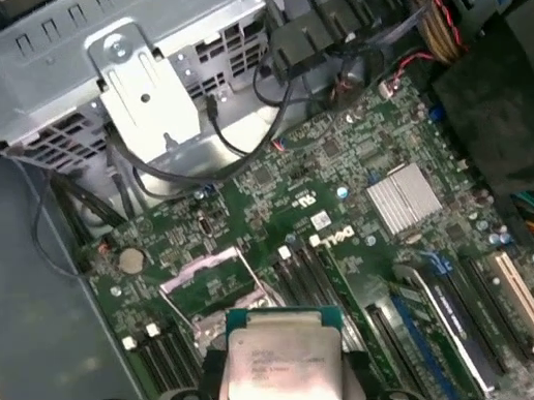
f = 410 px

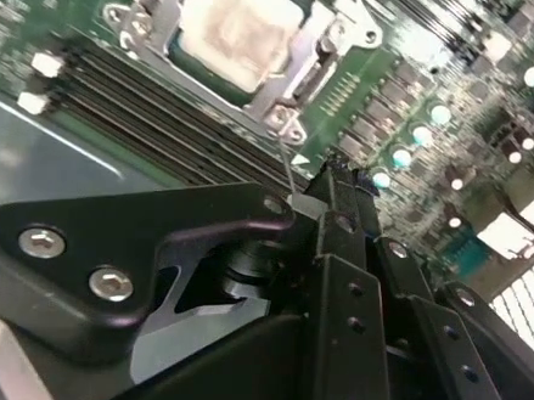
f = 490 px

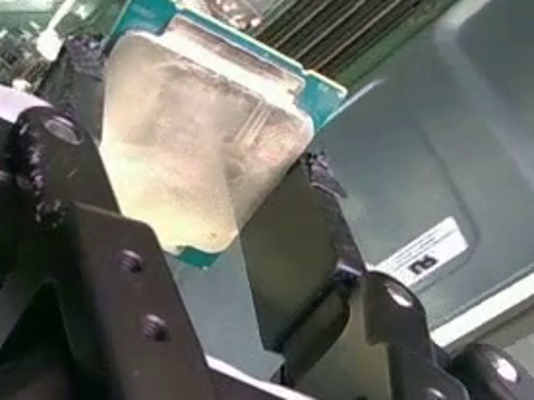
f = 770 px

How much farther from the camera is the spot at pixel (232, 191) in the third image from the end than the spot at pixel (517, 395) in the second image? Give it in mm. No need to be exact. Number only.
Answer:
236
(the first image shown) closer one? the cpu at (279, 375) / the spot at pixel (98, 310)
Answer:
cpu at (279, 375)
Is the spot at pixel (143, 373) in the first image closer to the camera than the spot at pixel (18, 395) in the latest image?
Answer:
no
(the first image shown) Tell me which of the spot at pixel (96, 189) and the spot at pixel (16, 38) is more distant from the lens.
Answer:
spot at pixel (96, 189)
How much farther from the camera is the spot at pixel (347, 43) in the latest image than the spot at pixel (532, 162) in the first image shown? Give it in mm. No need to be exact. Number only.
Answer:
79
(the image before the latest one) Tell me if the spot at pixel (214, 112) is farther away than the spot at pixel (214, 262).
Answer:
yes
